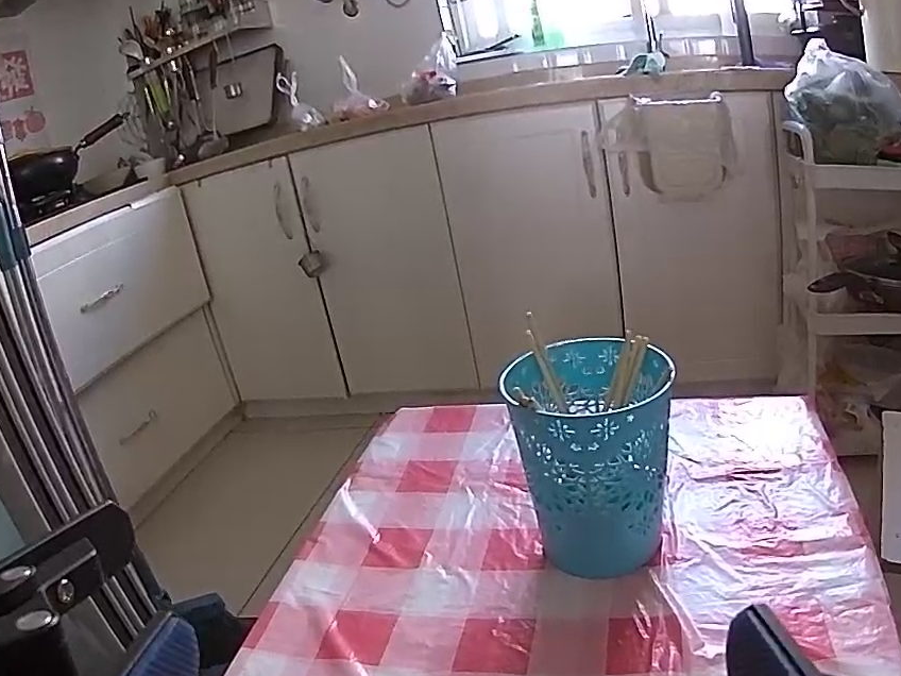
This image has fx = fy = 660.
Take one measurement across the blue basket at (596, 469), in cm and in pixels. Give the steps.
Physical span ≈ 19.6 cm
Edges: (587, 339), (587, 577)
Span in pixels = 577 - 339 = 238 px
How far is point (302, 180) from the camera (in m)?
1.47
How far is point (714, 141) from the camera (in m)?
1.08
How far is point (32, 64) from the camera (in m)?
1.52
